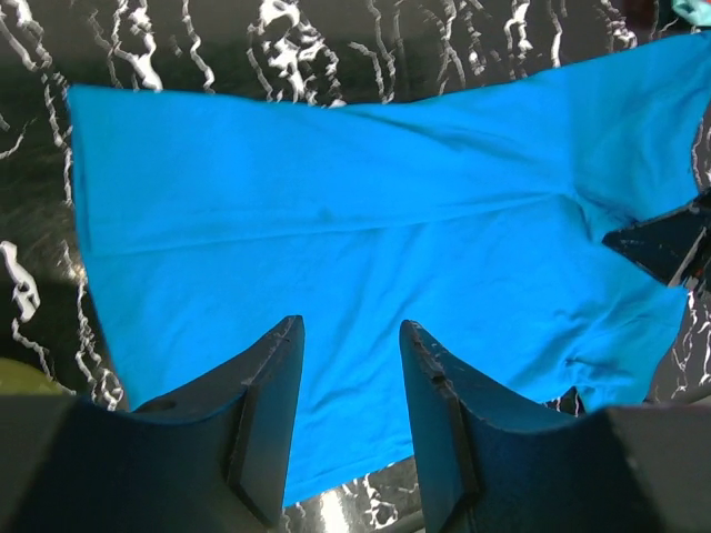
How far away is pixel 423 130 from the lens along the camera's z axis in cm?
36.0

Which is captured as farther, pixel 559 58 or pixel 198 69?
pixel 559 58

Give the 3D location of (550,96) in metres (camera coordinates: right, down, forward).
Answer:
(0.179, -0.162, 0.398)

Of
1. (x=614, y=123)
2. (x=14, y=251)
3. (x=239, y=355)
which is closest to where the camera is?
(x=239, y=355)

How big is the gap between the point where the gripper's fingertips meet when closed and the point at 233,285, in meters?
0.204

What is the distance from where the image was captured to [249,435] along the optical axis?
0.072 meters

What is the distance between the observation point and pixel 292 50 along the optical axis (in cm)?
32.0

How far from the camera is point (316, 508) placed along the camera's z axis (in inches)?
15.34

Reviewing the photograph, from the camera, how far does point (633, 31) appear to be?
0.431 m

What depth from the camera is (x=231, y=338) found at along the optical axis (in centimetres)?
33.6

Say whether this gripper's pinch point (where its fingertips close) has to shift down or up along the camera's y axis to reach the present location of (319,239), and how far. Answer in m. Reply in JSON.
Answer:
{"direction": "up", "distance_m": 0.044}

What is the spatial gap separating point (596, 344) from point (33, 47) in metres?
0.553

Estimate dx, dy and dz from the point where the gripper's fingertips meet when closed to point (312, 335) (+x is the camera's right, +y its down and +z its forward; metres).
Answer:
(-0.035, 0.035, 0.210)

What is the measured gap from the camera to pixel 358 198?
0.352m

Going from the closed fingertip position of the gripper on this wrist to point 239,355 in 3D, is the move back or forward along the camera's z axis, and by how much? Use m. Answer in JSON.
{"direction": "back", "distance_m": 0.046}

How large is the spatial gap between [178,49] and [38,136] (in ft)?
0.349

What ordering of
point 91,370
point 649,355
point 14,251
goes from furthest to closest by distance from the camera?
point 649,355 → point 91,370 → point 14,251

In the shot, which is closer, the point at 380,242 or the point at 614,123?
the point at 380,242

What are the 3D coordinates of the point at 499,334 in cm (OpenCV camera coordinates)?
(14.1, 6.4, 42.8)

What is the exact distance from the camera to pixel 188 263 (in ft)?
1.037

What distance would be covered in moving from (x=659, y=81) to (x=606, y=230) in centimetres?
16.6

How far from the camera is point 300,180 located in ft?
1.091

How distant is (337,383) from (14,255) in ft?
0.823

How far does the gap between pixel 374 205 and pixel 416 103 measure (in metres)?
0.089

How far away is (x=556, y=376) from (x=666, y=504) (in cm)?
47.0

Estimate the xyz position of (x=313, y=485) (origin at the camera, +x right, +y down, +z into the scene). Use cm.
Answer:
(-3.9, 19.2, 38.3)
